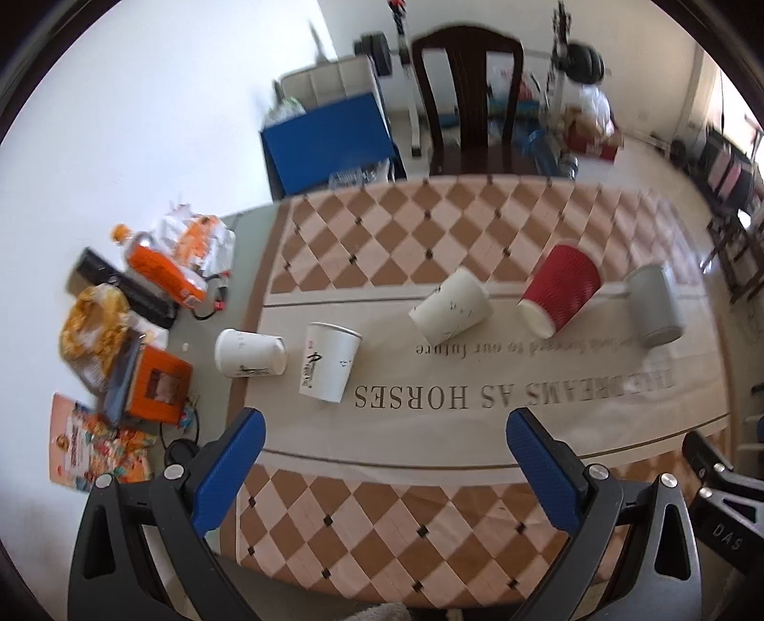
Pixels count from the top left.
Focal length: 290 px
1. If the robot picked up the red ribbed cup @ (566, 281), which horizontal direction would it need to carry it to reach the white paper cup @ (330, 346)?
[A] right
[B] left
B
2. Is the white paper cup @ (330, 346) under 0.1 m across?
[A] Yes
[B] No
A
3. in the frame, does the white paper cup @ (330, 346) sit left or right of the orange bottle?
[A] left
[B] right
B
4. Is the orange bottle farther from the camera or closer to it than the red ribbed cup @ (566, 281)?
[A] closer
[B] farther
B
